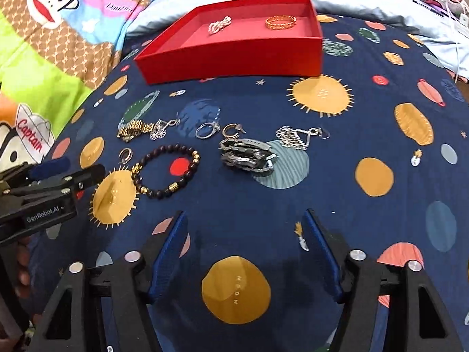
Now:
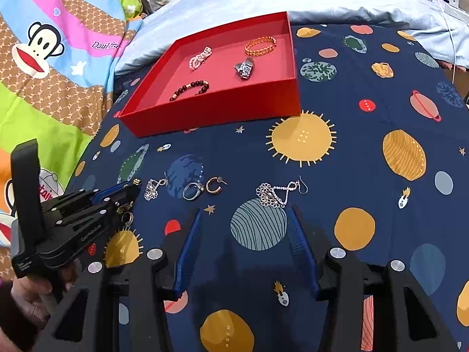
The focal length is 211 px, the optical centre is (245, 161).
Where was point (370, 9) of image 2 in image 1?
[385, 11]
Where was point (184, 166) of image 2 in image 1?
[199, 109]
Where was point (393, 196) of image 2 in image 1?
[406, 155]
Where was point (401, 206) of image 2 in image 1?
[414, 164]
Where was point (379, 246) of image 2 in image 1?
[398, 196]
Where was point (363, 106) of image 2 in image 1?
[376, 80]
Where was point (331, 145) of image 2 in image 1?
[349, 104]
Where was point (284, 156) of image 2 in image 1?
[305, 106]
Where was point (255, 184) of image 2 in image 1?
[275, 127]
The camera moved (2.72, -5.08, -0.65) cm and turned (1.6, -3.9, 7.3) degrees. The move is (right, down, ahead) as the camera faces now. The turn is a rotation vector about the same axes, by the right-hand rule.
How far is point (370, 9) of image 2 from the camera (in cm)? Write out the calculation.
In image 1: (385, 11)
Lens distortion: too large to triangulate
Depth by eye ≈ 29.8 cm
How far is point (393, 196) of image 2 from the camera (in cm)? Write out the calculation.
In image 1: (406, 155)
Lens distortion: too large to triangulate
Depth by eye ≈ 14.5 cm
